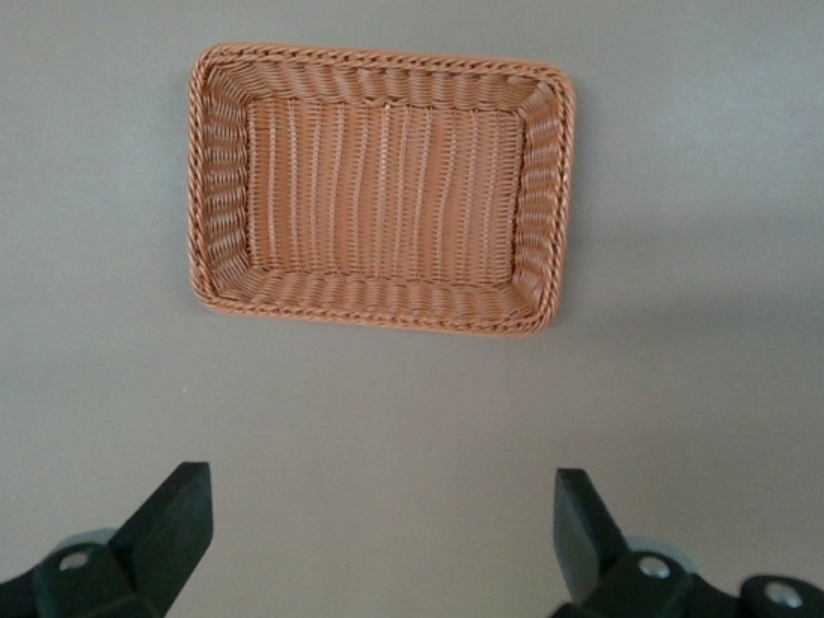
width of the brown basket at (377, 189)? 9.6in
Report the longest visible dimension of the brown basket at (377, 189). 13.5in
